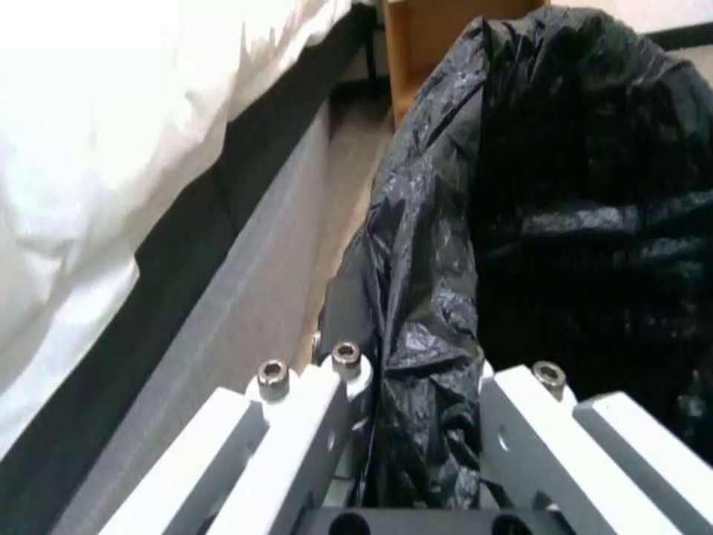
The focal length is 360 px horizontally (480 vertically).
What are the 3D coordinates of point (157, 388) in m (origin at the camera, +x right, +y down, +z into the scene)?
(-0.182, 0.080, 0.325)

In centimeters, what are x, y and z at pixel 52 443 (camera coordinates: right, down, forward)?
(-21.0, 8.9, 24.5)

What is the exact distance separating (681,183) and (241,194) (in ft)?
1.393

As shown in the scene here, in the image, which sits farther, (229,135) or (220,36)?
(229,135)

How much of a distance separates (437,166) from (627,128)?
0.317 ft

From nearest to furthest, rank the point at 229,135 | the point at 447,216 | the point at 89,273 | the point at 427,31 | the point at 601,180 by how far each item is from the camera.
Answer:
the point at 447,216 → the point at 601,180 → the point at 89,273 → the point at 229,135 → the point at 427,31

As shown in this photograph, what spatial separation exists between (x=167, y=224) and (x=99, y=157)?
109mm

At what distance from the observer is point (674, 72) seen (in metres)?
0.140

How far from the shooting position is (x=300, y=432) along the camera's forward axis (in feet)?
0.249

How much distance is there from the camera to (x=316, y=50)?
27.10 inches

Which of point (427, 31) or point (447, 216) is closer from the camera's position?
point (447, 216)

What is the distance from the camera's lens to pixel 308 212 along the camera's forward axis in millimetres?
627

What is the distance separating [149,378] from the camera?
0.327 m

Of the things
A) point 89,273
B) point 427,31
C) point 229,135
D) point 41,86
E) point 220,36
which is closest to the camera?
point 41,86

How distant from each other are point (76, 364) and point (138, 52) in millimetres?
166

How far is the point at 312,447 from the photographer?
75 mm

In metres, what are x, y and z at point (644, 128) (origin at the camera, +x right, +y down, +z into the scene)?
(0.120, -0.045, 0.149)

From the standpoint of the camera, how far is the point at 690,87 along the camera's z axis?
14.1 cm

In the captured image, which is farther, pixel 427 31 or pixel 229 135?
pixel 427 31

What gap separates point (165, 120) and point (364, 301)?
0.796ft

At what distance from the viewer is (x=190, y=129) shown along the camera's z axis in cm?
30.8

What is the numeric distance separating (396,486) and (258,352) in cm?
39.3

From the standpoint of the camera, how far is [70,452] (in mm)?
258
